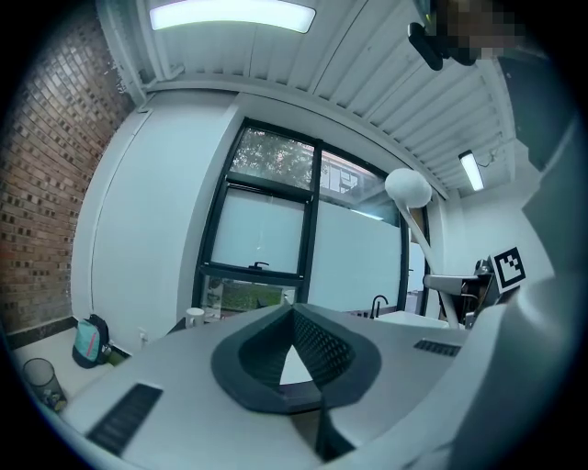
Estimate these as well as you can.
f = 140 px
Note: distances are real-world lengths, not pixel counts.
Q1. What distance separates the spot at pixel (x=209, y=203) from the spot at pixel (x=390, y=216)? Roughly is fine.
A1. My estimate is 2.9 meters.

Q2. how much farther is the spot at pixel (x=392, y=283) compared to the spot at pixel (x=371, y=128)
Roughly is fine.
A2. 0.4 meters, approximately.

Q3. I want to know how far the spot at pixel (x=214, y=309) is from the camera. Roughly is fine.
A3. About 1.2 meters.

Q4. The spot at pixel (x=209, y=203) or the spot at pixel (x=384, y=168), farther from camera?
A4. The spot at pixel (x=384, y=168) lies farther out.

